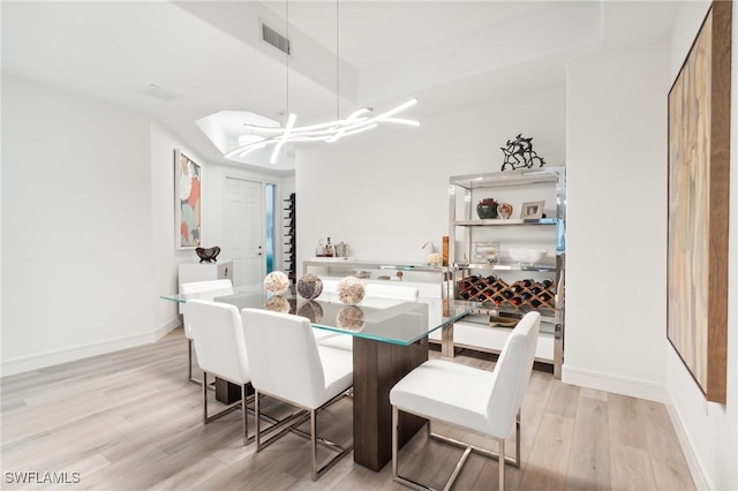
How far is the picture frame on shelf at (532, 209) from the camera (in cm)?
358.4
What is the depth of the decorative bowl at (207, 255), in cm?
512.5
